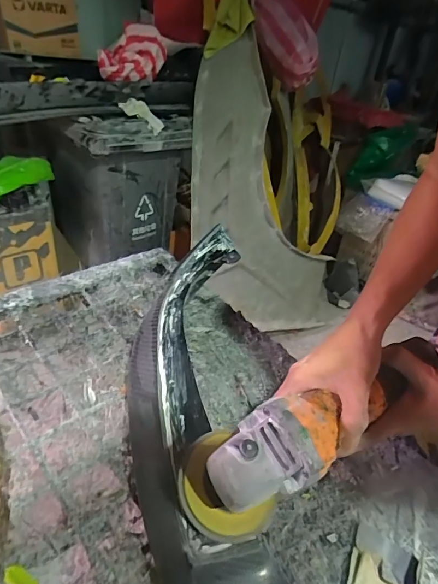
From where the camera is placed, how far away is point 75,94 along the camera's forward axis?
4.326 feet

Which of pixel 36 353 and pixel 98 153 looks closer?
pixel 36 353

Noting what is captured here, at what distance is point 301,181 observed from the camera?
7.432ft

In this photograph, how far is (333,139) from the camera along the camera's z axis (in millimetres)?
2310

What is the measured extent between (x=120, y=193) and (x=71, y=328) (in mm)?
1105

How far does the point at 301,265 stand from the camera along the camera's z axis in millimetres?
1858

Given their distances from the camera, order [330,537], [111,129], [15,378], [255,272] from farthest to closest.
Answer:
[255,272]
[111,129]
[15,378]
[330,537]

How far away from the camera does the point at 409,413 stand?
0.369m

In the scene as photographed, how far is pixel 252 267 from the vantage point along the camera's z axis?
1710 millimetres

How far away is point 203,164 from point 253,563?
4.855 feet

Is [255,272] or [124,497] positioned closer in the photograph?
[124,497]

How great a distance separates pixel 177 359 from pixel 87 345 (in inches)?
5.71

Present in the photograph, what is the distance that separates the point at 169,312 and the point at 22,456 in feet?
0.817

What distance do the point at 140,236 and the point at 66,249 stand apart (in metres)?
0.320

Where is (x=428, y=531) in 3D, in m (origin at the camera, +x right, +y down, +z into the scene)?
(0.218, 0.249, 0.401)

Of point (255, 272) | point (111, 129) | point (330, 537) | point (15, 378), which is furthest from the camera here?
point (255, 272)

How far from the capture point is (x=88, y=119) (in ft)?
4.560

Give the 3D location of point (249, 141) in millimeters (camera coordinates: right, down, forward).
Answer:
(127, -630, 1628)

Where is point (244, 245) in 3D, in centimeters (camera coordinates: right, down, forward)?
(11.1, -20.4, 170.0)

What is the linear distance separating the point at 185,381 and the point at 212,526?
0.538 ft

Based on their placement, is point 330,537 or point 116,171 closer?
point 330,537

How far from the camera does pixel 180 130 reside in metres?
1.572

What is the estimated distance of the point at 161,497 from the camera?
14.05 inches
